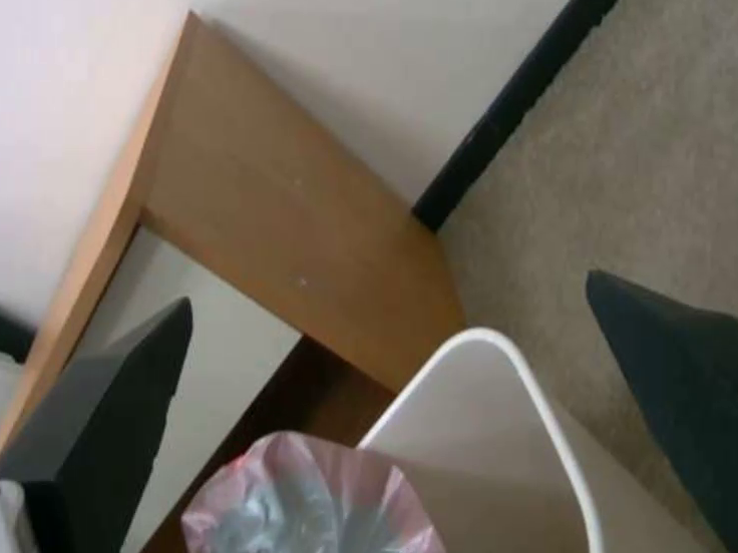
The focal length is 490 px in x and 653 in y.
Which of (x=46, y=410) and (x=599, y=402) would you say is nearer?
(x=46, y=410)

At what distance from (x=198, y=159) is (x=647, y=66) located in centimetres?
52.9

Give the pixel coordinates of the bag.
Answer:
(321,530)

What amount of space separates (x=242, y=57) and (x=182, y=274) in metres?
0.317

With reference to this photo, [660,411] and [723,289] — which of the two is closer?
[660,411]

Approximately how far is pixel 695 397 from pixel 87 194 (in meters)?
0.742

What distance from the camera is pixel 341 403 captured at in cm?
70.9

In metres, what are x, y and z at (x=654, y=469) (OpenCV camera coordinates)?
(0.254, 0.129, 0.447)

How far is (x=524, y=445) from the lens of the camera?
0.318m

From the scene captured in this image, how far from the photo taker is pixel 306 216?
0.503 m

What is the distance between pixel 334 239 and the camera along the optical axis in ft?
1.716

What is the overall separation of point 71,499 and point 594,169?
0.635 m

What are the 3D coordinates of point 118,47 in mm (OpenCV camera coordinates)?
(-310, -213, 585)

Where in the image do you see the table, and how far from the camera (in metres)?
[273, 207], 0.463 metres

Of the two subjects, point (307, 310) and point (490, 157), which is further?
point (490, 157)

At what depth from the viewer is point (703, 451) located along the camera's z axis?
0.089m

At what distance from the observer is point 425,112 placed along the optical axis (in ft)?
2.292

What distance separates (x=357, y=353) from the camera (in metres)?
0.442

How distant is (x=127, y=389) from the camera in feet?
0.307
